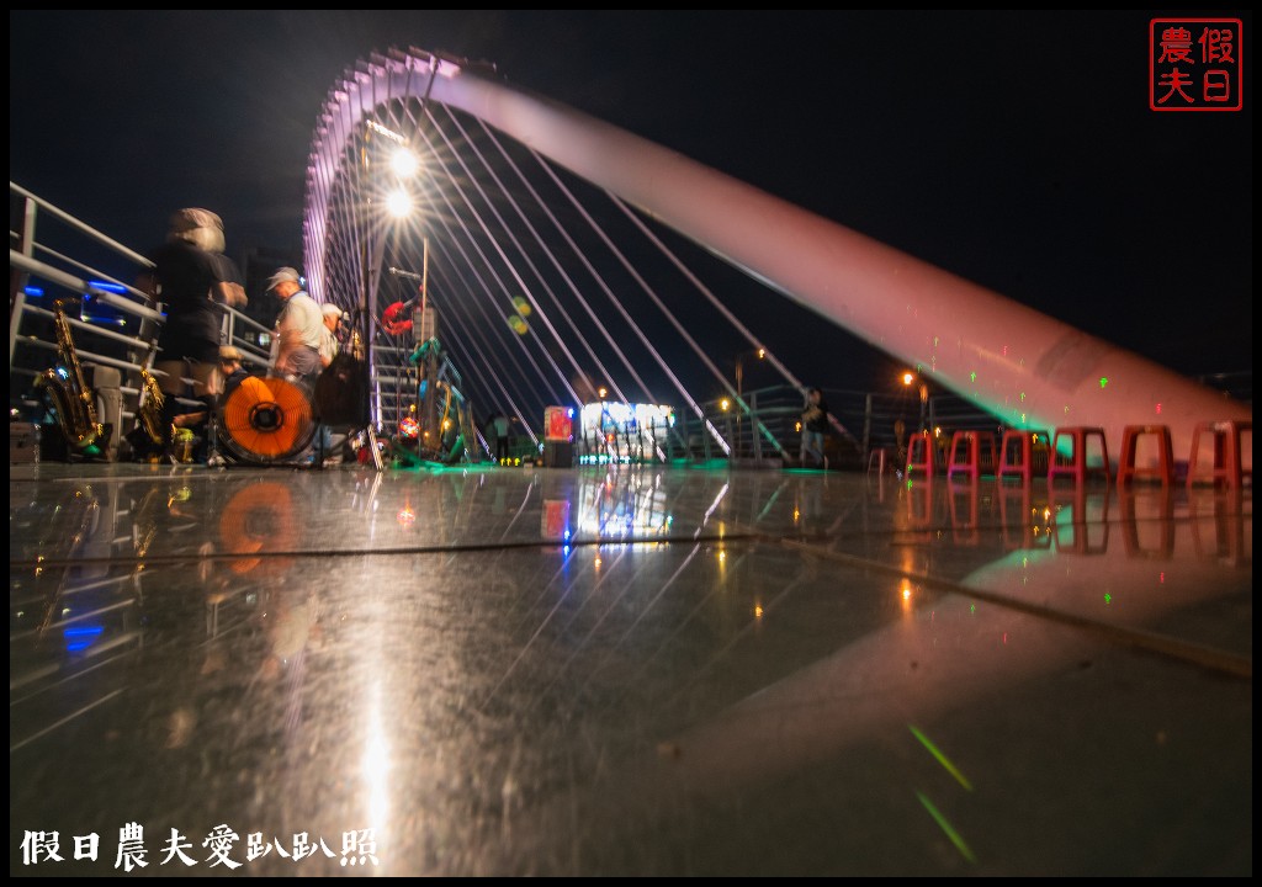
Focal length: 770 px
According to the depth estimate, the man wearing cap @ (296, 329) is 4.92m from the camera.
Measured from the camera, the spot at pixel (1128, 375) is 4.95m away.
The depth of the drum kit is 4.47m.
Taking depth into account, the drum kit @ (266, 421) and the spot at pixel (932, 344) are 4.69m apart.
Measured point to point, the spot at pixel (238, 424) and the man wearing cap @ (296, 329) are 0.78m apart.
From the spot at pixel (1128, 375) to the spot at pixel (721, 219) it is 3.77m.
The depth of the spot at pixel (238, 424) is 4.46m.
